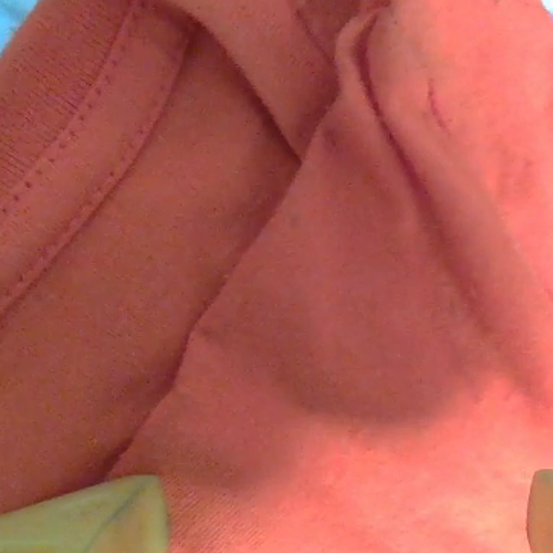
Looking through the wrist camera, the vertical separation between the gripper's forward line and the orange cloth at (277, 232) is 3.4 cm up.
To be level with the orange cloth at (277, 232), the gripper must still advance 2.7 cm.
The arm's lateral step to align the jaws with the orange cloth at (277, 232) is 1.2 cm left.
